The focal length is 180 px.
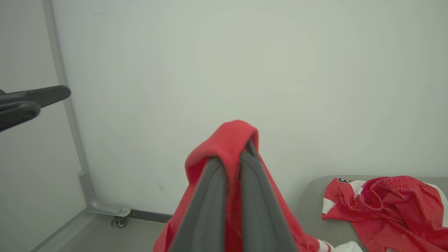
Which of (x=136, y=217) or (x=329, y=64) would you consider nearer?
(x=329, y=64)

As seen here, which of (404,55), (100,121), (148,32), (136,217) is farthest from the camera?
(136,217)

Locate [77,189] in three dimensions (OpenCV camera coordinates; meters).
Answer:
(-0.599, 0.259, 0.712)

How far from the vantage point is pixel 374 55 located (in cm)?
43.9

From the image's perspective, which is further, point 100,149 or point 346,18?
point 100,149

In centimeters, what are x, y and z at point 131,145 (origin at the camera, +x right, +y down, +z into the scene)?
(-35.3, 7.4, 68.6)

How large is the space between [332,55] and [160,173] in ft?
2.276

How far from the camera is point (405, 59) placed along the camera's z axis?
42.6cm

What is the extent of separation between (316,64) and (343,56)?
0.068 m

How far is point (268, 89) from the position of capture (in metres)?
0.524

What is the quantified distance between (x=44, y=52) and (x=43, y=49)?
0.035ft

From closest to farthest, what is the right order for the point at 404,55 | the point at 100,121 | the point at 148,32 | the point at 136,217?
the point at 404,55 < the point at 148,32 < the point at 100,121 < the point at 136,217

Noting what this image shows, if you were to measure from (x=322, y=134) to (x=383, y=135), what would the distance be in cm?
16.3

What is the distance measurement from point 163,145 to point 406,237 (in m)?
0.654

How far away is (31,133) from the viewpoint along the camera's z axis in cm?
55.4

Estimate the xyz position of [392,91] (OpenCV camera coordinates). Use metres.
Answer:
(0.447, -0.091, 0.456)

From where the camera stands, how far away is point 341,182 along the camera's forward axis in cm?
40.6

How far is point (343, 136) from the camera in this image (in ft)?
1.700

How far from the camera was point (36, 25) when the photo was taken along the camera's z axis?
0.535 m

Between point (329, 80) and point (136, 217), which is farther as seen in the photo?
point (136, 217)

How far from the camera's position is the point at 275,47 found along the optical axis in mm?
486

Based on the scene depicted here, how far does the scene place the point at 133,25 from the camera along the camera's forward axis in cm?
54.1

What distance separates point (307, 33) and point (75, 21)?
28.70 inches
